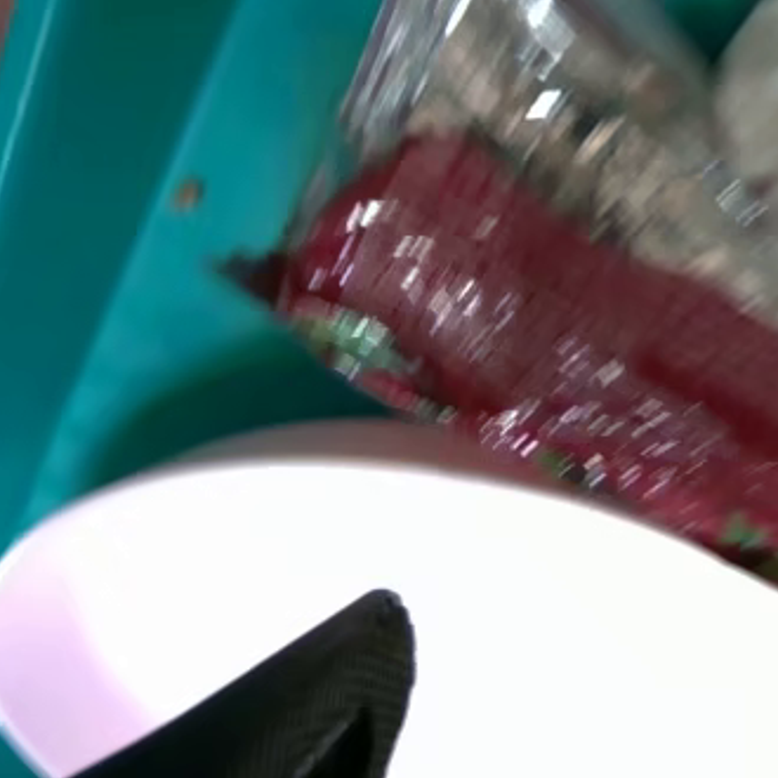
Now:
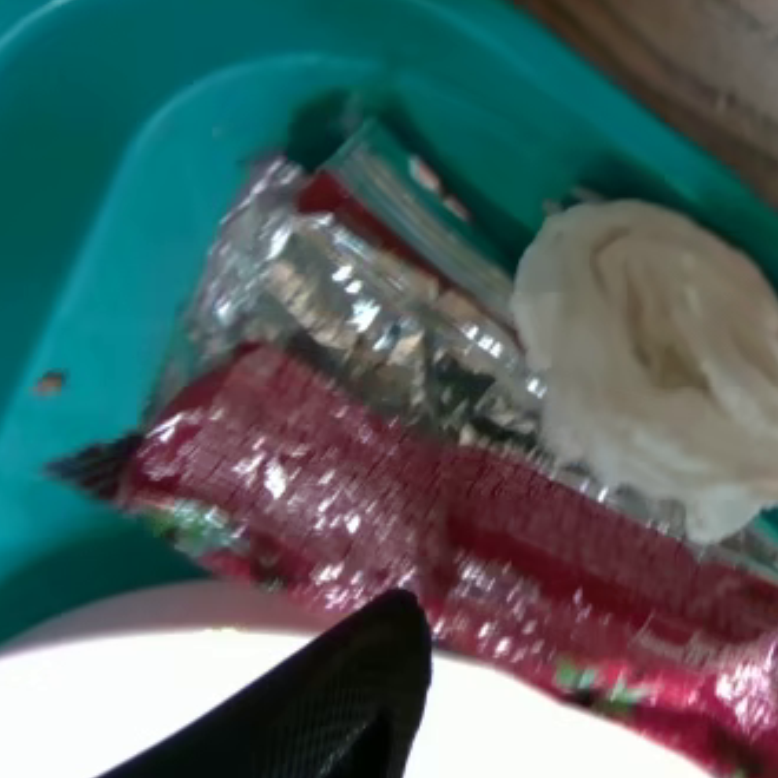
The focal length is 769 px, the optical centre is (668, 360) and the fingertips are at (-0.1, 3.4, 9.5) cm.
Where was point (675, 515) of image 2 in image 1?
out of view
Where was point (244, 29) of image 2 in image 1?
out of view
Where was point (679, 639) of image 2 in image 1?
out of view
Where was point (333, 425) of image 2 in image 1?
[510, 235]
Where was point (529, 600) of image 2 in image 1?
[709, 446]
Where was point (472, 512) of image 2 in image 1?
[656, 344]
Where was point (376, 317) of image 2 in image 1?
[561, 109]
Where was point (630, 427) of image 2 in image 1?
out of view
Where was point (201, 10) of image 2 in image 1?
out of view
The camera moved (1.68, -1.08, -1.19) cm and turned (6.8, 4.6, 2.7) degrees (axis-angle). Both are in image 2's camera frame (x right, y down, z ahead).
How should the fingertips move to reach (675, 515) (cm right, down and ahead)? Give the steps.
In image 1: out of view, so can't triangulate
Depth ≈ 10.4 cm
Right of the camera = (x - centre x) · depth / focal length = (675 - 668) · 10.4 / 769 = 0.1 cm
Down from the camera = (y - centre y) · depth / focal length = (515 - 360) · 10.4 / 769 = 2.1 cm
Offset = (right, down, depth) - fingertips = (0.1, 2.1, 10.4) - (-0.1, 3.4, 9.5) = (0.2, -1.3, 0.9) cm
Is that point where the fingertips would close? maybe
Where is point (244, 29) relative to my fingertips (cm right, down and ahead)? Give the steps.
In image 1: out of view, so can't triangulate
Depth ≈ 8.8 cm
Right of the camera = (x - centre x) · depth / focal length = (244 - 668) · 8.8 / 769 = -4.9 cm
Down from the camera = (y - centre y) · depth / focal length = (29 - 360) · 8.8 / 769 = -3.8 cm
Offset = (right, down, depth) - fingertips = (-4.9, -3.8, 8.8) - (-0.1, 3.4, 9.5) = (-4.8, -7.2, -0.7) cm
Is that point where the fingertips would close? no
